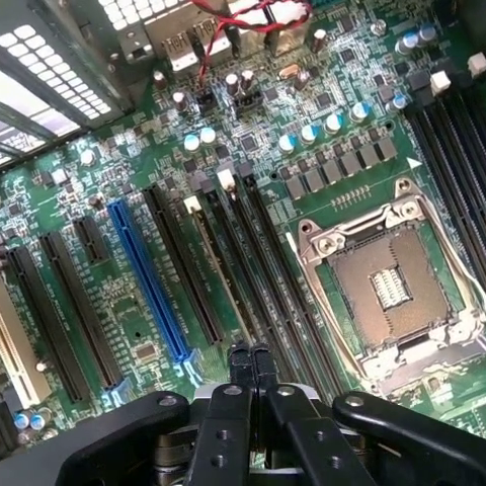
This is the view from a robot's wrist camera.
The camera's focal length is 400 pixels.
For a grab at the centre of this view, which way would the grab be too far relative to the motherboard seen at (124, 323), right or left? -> right
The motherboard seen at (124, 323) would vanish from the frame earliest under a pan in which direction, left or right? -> right
